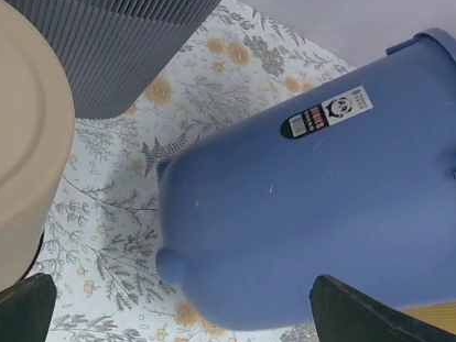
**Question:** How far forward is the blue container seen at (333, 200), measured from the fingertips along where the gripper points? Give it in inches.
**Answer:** 5.3 inches

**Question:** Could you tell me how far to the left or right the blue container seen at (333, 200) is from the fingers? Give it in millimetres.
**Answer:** 108 millimetres to the right

